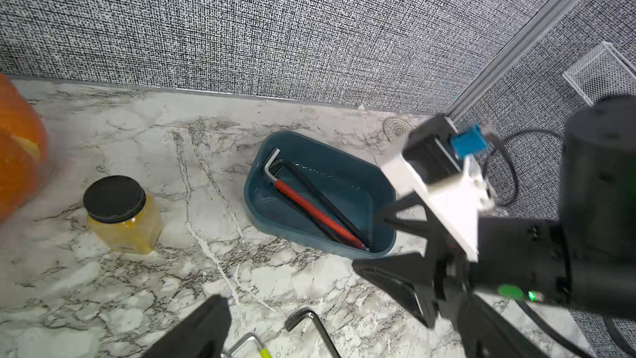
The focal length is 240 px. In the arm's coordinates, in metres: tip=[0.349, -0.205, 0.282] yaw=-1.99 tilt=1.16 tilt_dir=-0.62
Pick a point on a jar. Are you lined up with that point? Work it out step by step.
Jar: pixel (124, 219)
Where the gripper would land if lowered straight down: (247, 344)
Offset right in the image ≈ -0.142 m
Offset up in the image ≈ 0.085 m
Image right, in the arm's axes = (cos(yaw), sin(yaw)) = (cos(-1.99), sin(-1.99)) = (-0.407, -0.913)
Image up, in the arm's axes = (-sin(yaw), cos(yaw)) = (0.913, -0.407)
Move = offset right × image right + offset up × image up = -0.142 × (-0.407, -0.913) + 0.085 × (0.913, -0.407) = (0.135, 0.095) m
New position = tip + move = (0.349, -0.205) + (0.135, 0.095) = (0.484, -0.110) m
Length of the move = √(0.135² + 0.095²) = 0.165 m
Lined up (within 0.02 m)? 0.165 ≥ 0.02, so no
